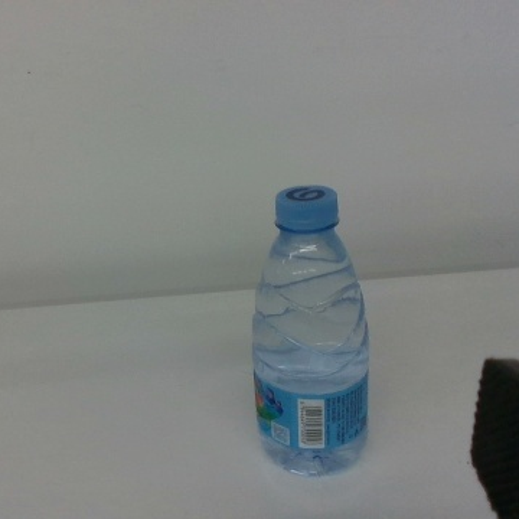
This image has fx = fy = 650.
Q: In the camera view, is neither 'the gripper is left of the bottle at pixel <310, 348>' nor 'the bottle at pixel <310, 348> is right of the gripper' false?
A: Yes
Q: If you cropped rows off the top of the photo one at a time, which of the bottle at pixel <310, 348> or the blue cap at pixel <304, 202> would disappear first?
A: The blue cap
